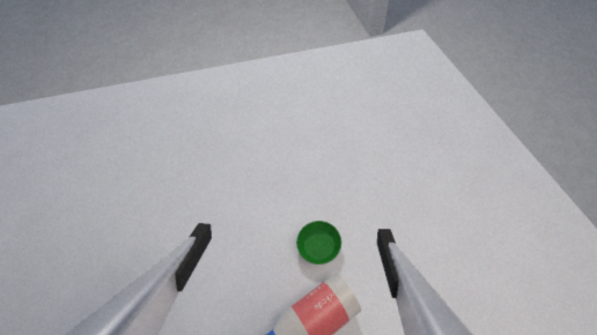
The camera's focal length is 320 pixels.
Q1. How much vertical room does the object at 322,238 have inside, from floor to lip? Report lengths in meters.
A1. around 0.009 m

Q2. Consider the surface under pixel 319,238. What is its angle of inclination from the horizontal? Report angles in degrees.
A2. around 0 deg

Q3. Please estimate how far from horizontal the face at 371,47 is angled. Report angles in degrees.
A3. around 0 deg

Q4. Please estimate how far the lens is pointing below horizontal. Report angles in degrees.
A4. around 56 deg

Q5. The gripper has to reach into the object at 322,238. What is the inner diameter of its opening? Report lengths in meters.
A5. around 0.049 m

